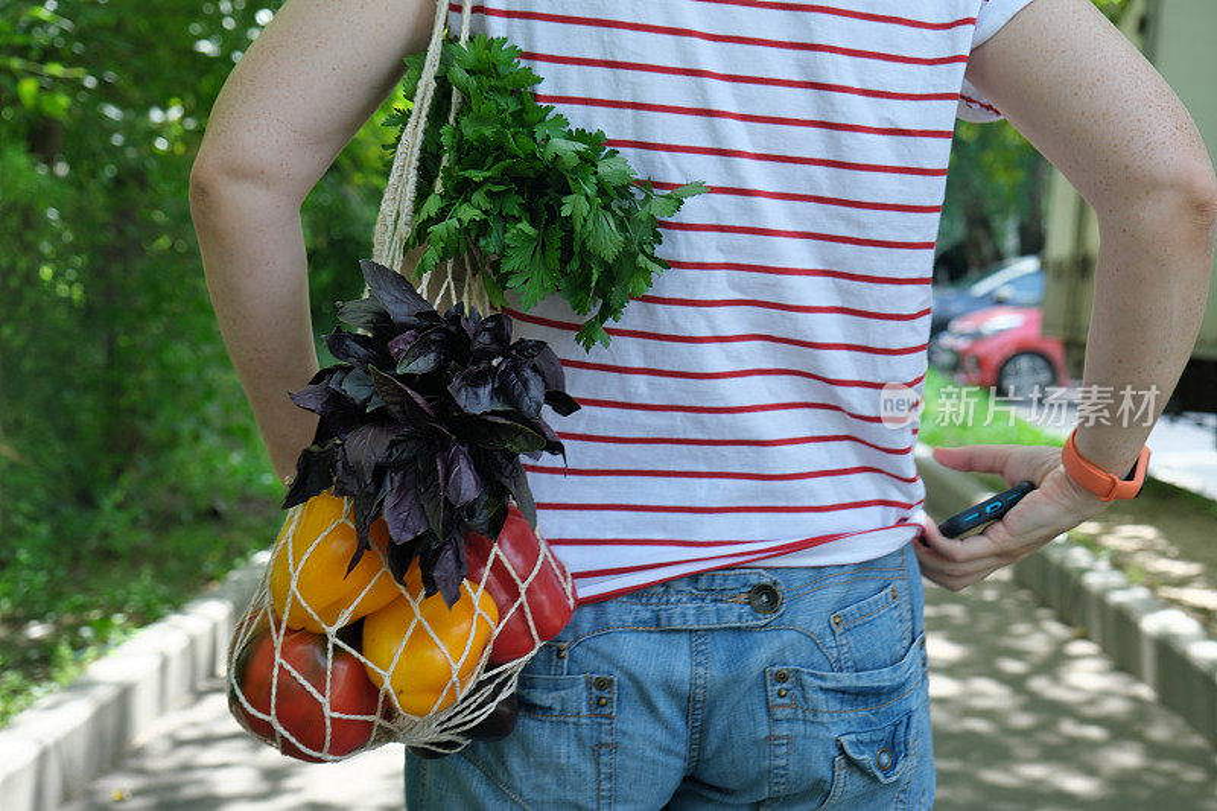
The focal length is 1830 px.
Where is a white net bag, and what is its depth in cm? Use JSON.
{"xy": [388, 641], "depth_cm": 117.4}
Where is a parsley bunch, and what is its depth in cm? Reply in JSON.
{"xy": [530, 192], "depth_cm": 124.7}
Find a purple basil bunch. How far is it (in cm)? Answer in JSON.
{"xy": [426, 425], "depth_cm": 113.2}
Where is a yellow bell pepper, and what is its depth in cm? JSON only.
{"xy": [422, 650], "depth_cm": 116.2}
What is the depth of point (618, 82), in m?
1.225
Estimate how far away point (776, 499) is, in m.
1.283
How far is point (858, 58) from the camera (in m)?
1.241
